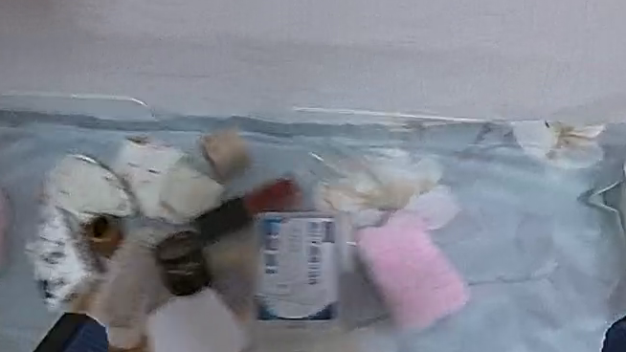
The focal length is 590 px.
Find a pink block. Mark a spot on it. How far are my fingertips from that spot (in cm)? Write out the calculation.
Where the fingertips would meet: at (358, 298), depth ≈ 12.9 cm
Pink block: at (414, 275), depth ≈ 40.5 cm
Ahead = object depth − fingertip depth = 40.5 − 12.9 = 27.6 cm
Right of the fingertips ≈ 4.2 cm
Down from the fingertips ≈ 6.2 cm
Straight-line distance = √(ahead² + right² + down²) = √(27.6² + 4.2² + 6.2²) = 28.6 cm
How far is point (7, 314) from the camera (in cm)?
38.3
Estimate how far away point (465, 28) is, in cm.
39.5
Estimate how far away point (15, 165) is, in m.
0.449
